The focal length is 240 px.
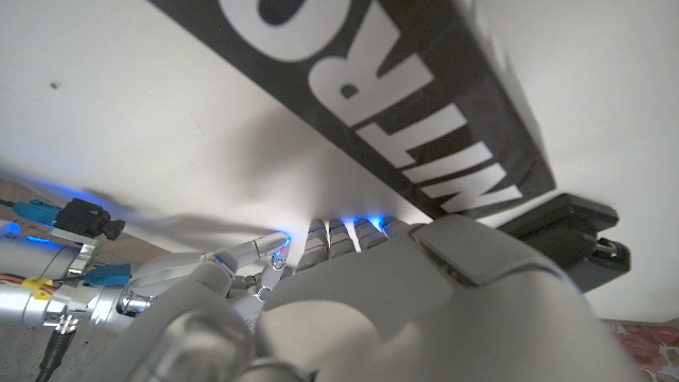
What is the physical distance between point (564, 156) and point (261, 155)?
6.89 inches

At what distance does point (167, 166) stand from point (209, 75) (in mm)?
103

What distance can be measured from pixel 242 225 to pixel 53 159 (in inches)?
6.62

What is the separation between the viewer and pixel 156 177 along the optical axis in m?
0.207

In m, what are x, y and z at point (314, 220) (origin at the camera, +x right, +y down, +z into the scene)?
(-0.018, 0.020, 0.214)

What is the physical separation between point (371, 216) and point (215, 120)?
131 mm

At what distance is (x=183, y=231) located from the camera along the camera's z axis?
300 mm

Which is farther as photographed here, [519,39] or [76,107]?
[76,107]

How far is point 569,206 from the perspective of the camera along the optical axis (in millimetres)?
141

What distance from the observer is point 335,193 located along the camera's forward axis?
0.599 feet

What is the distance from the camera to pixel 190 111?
0.142m

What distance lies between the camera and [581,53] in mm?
89

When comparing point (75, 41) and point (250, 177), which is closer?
point (75, 41)

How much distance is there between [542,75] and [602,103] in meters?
0.031

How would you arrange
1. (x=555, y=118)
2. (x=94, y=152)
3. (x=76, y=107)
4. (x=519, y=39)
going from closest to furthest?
(x=519, y=39) < (x=555, y=118) < (x=76, y=107) < (x=94, y=152)

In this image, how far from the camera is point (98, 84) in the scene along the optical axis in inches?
5.40

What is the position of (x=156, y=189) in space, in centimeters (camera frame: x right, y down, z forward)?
(-16.6, -0.6, 22.2)

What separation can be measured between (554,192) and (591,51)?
85 mm

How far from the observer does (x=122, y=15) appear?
0.344 feet

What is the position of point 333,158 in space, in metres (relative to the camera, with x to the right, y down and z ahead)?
(0.000, -0.022, 0.153)

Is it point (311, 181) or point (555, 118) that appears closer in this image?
point (555, 118)

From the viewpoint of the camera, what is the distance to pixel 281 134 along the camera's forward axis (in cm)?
14.4

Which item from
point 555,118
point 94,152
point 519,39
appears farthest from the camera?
point 94,152
